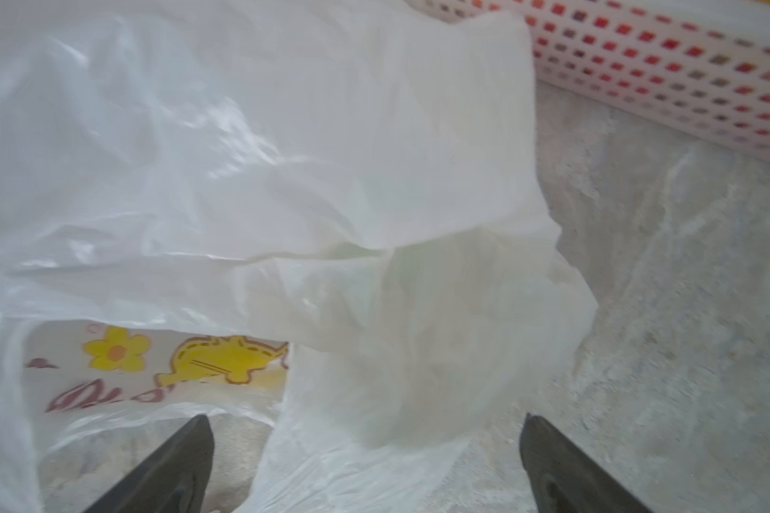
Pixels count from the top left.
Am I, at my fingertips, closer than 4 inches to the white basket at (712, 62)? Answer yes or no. no
